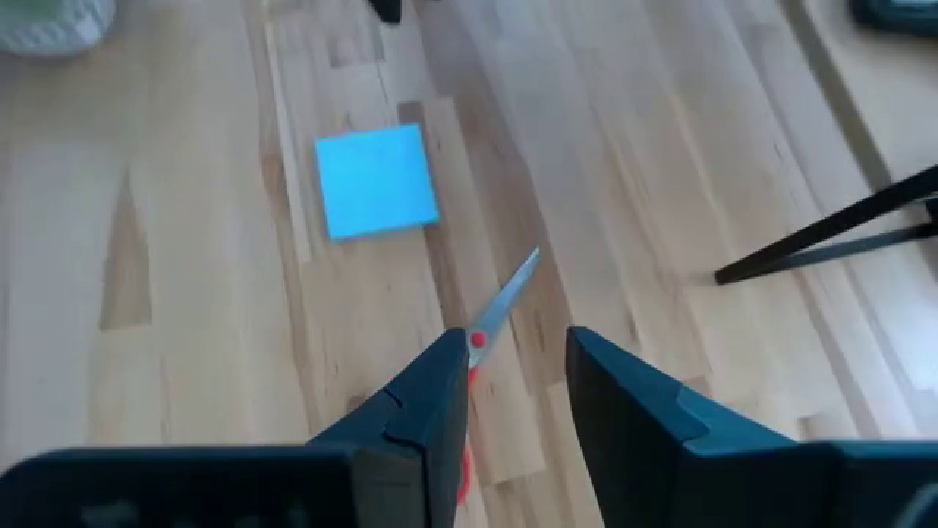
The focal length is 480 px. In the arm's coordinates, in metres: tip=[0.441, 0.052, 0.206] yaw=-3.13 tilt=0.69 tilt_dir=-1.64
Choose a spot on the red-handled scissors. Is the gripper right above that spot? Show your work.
Red-handled scissors: at (484, 330)
Going straight down, the gripper lands at: (471, 398)
Gap right in the picture ≈ 0.008 m
Gap up in the picture ≈ 0.044 m
Picture right, in the arm's axes = (cos(yaw), sin(yaw)) = (cos(-3.13), sin(-3.13)) = (-1.000, -0.012)
Picture up, in the arm's axes = (-sin(yaw), cos(yaw)) = (0.012, -1.000)
Move = gap right × picture right + gap up × picture up = 0.008 × (-1.000, -0.012) + 0.044 × (0.012, -1.000) = (-0.007, -0.044) m
Target = tip + move = (0.441, 0.052) + (-0.007, -0.044) = (0.434, 0.008) m
Length of the move = √((-0.007)² + (-0.044)²) = 0.045 m
Lined up (within 0.02 m)? 0.045 ≥ 0.02, so no
